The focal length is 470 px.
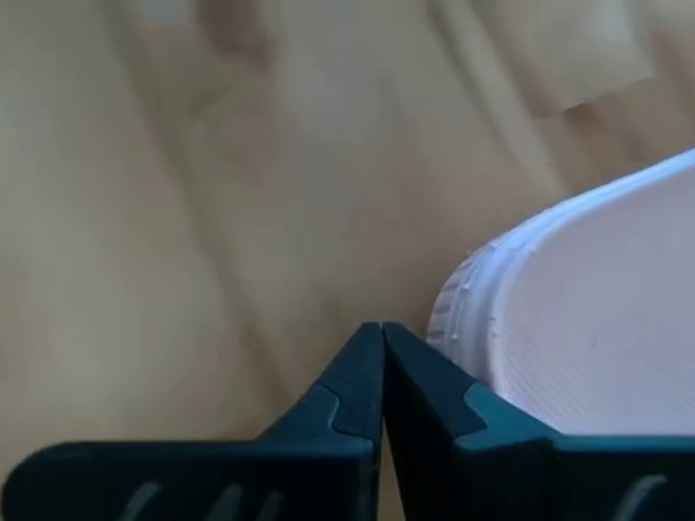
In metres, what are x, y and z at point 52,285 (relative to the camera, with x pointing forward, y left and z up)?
(0.106, 0.068, -0.006)

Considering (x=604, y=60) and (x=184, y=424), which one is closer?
(x=184, y=424)

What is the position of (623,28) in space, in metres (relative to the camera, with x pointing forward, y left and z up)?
(0.139, -0.081, 0.069)

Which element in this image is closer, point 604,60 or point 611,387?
point 611,387

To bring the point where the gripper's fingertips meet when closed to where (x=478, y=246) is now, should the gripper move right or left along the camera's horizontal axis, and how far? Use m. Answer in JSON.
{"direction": "right", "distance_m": 0.025}

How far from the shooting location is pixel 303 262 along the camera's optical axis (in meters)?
0.114

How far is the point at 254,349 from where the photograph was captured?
0.108 metres

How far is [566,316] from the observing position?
0.368 feet

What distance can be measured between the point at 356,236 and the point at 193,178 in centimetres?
4.3

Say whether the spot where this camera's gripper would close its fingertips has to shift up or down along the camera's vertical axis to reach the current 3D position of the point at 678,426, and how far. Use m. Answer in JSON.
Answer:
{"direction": "down", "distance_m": 0.022}

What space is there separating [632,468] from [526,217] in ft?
0.311

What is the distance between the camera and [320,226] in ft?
0.381

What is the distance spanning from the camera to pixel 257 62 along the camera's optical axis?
12.4 centimetres

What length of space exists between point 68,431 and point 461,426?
8.6 centimetres

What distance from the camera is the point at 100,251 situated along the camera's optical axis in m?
0.109

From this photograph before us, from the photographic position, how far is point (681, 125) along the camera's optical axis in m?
0.134

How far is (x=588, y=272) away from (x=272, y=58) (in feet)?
0.321

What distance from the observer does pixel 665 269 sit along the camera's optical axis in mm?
124

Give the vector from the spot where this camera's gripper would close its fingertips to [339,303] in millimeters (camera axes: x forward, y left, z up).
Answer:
(3, 10, 9)

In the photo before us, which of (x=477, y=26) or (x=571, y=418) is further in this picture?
(x=477, y=26)

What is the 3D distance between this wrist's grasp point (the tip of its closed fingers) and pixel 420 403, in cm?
3.7

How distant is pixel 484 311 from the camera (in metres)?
0.100

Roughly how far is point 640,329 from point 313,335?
3.26 inches

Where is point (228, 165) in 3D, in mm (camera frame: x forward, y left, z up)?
(117, 30, 24)

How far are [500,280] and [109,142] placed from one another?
3.89 inches
